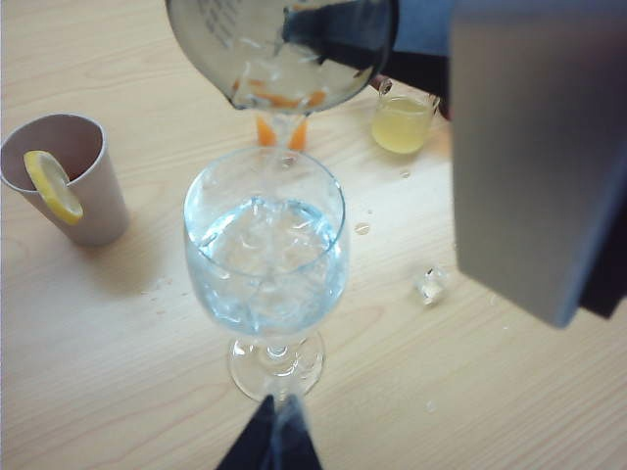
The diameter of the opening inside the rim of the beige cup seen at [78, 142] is 2.7 inches.
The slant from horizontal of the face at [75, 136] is 76°.
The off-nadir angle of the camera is 32°.
